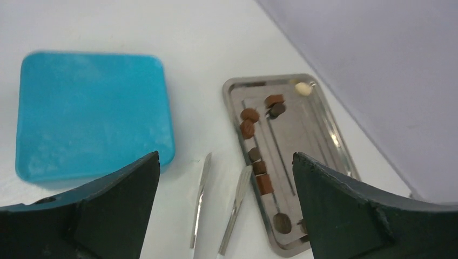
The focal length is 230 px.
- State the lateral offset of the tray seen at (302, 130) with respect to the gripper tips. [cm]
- 16.5 centimetres right.
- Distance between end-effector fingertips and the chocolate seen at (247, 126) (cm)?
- 30.2 centimetres.
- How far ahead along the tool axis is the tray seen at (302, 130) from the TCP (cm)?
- 24.0 centimetres.
